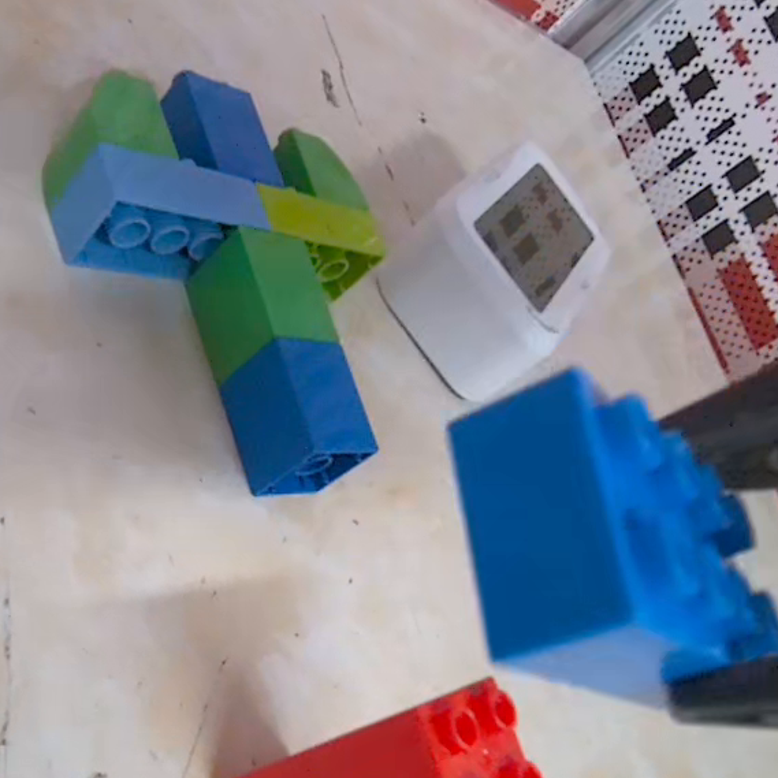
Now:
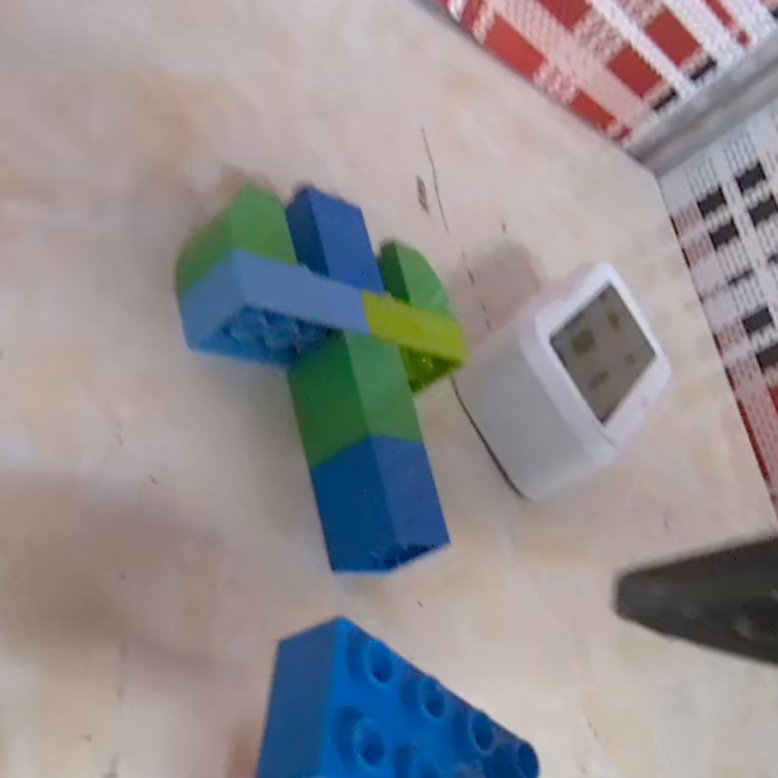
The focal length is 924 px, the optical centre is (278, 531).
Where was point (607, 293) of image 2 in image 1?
[536, 172]
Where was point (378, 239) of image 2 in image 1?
[273, 129]
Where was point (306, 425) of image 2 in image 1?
[210, 339]
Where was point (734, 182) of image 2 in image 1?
[666, 58]
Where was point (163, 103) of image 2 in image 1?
out of view
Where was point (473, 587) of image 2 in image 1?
[414, 499]
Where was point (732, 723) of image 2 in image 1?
hidden
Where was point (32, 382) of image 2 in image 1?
out of view
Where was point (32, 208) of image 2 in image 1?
out of view
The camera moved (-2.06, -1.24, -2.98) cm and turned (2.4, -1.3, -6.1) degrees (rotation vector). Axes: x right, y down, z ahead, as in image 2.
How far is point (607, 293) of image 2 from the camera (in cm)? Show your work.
Match in image 1: (536, 172)
Lens distortion: small, but non-square pixels can throw off triangulation
Estimated depth ≈ 48.2 cm
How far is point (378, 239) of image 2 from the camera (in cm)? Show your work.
Match in image 1: (273, 129)
Lens distortion: small, but non-square pixels can throw off triangulation
Estimated depth ≈ 43.8 cm
